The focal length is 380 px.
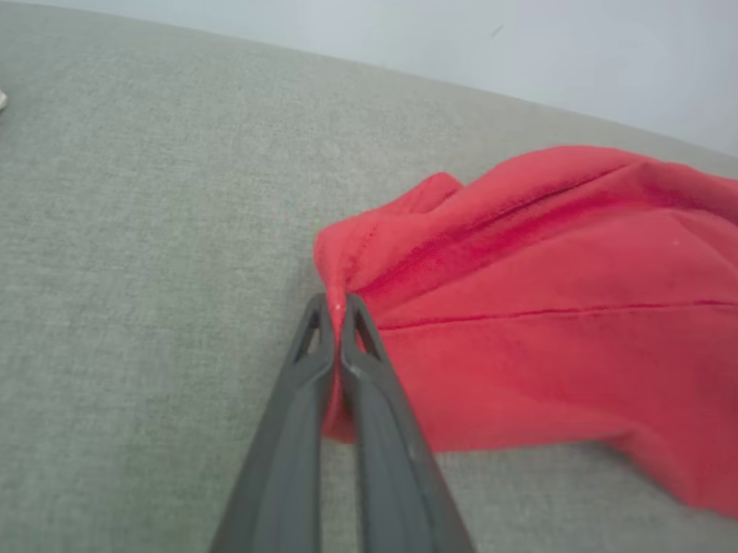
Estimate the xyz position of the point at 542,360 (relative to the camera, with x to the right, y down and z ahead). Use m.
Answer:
(0.065, 0.032, 0.148)

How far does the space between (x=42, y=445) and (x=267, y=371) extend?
7.0cm

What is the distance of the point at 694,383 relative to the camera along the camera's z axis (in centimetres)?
15.4

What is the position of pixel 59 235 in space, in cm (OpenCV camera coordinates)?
(-12.0, -1.6, 13.0)

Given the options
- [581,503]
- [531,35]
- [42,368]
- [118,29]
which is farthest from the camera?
[531,35]

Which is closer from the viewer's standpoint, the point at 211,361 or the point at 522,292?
the point at 211,361

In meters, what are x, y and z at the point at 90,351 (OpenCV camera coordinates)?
(-0.092, 0.025, 0.111)

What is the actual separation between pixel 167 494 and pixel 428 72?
54.3cm

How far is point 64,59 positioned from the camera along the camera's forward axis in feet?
0.654

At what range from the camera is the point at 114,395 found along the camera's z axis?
0.106 m

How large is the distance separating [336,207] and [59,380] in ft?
0.431

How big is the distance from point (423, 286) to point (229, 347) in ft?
0.255

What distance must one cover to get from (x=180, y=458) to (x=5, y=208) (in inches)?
4.87

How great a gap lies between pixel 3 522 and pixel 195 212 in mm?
123

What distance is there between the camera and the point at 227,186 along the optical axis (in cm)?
16.9

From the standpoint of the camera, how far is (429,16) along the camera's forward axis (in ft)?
1.498

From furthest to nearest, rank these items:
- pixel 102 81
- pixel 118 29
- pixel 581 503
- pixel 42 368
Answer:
pixel 118 29 → pixel 102 81 → pixel 581 503 → pixel 42 368

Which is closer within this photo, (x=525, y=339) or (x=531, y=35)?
(x=525, y=339)

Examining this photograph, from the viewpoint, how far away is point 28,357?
0.104 metres

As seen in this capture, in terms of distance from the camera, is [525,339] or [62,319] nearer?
[62,319]

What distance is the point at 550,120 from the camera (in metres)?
0.331

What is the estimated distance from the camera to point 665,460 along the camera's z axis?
0.473 ft

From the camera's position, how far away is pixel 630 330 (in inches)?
6.33
